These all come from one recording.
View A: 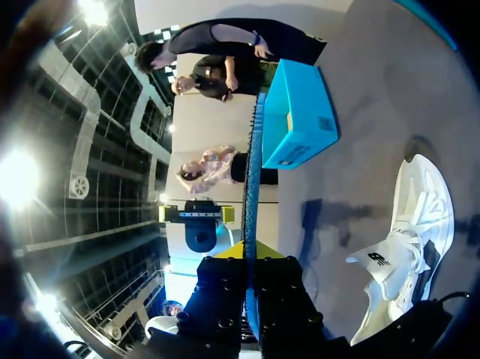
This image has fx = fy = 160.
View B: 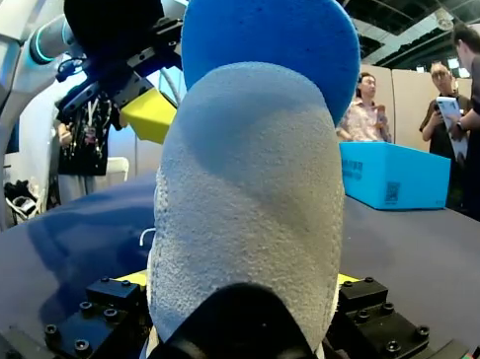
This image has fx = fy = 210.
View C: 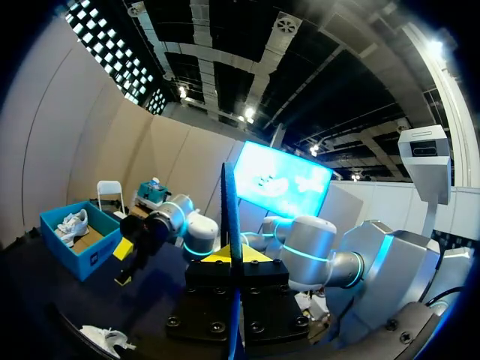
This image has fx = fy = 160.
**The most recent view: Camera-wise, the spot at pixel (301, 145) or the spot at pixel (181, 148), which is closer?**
The spot at pixel (181, 148).

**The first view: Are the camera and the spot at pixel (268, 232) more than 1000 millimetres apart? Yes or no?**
Yes.

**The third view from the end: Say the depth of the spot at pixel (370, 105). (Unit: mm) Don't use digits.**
Two hundred thirty-three millimetres.

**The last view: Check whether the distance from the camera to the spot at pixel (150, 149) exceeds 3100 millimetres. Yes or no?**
No.

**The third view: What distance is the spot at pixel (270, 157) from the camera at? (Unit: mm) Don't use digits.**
One thousand six hundred seventy-four millimetres.

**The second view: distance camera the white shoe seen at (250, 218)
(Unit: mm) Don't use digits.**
Fifty-three millimetres.

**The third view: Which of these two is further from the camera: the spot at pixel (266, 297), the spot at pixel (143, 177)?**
The spot at pixel (143, 177).

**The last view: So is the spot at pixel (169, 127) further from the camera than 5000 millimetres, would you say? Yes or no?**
No.

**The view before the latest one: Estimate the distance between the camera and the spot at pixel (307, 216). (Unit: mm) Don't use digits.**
Fifty-five millimetres.

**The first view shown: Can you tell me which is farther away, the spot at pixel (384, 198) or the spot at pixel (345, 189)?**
The spot at pixel (345, 189).

